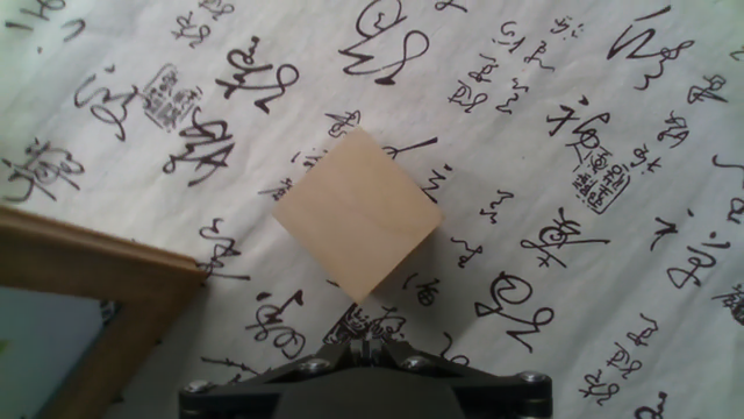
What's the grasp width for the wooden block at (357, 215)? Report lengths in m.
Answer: 0.060 meters
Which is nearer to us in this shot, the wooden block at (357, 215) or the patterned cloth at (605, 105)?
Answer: the wooden block
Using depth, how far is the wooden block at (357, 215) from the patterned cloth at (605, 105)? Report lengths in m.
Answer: 0.168 meters
